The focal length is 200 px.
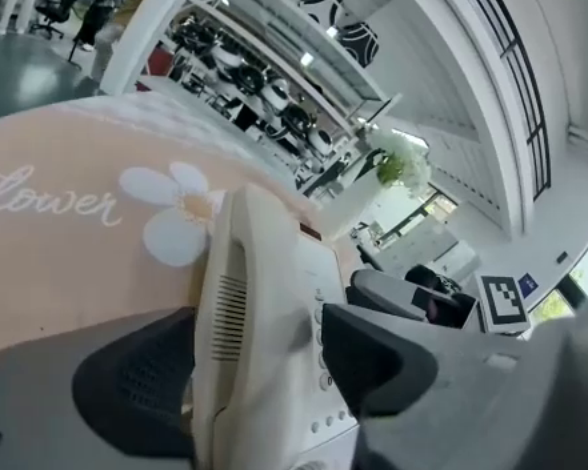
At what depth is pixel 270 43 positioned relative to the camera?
4.16 meters

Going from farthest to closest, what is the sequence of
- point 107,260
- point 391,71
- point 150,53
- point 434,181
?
point 434,181
point 391,71
point 150,53
point 107,260

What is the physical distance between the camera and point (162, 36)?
3.096 feet

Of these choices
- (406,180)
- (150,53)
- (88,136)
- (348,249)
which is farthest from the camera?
(150,53)

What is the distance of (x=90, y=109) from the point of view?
155 millimetres

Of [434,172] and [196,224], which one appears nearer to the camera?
[196,224]

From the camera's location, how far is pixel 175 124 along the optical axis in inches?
12.06

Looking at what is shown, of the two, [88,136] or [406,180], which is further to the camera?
[406,180]

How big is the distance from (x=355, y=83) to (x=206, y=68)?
4.560ft

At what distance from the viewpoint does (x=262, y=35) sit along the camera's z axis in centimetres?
396.8

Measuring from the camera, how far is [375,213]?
17.031 ft

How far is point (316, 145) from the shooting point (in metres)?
1.68

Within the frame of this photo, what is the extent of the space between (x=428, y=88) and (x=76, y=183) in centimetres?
342.0

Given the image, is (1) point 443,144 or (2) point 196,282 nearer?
(2) point 196,282

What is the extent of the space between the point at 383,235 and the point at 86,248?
17.453 feet

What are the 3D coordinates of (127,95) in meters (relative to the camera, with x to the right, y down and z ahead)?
(-0.302, -0.253, 0.239)

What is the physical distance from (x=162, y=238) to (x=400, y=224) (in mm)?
5251

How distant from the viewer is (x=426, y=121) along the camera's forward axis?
282.6 cm

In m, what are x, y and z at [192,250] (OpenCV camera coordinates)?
(-0.096, 0.017, 0.179)

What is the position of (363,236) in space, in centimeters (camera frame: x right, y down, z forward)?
(168.4, 5.3, 489.8)

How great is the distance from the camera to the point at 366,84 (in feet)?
4.67

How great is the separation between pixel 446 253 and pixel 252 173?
3.83m

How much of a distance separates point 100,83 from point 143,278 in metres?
2.27
